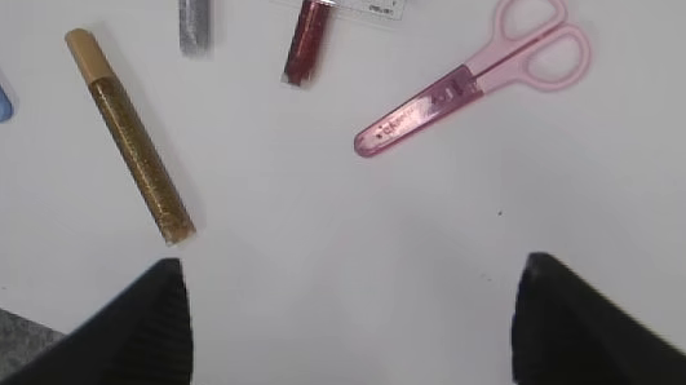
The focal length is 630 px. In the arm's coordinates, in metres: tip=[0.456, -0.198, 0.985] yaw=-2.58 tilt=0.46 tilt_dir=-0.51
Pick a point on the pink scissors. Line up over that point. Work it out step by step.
Pink scissors: pixel (468, 89)
Spot straight below the gripper: (432, 180)
Gap right in the picture ≈ 0.017 m
Gap up in the picture ≈ 0.045 m
Picture right, in the arm's axes = (cos(yaw), sin(yaw)) = (cos(-2.58), sin(-2.58)) = (-0.846, -0.533)
Picture up, in the arm's axes = (-sin(yaw), cos(yaw)) = (0.533, -0.846)
Move = gap right × picture right + gap up × picture up = 0.017 × (-0.846, -0.533) + 0.045 × (0.533, -0.846) = (0.010, -0.047) m
Goal = tip + move = (0.456, -0.198) + (0.010, -0.047) = (0.466, -0.245) m
Distance to move = √(0.010² + (-0.047)²) = 0.048 m
Already lined up (within 0.02 m)? 0.048 ≥ 0.02, so no
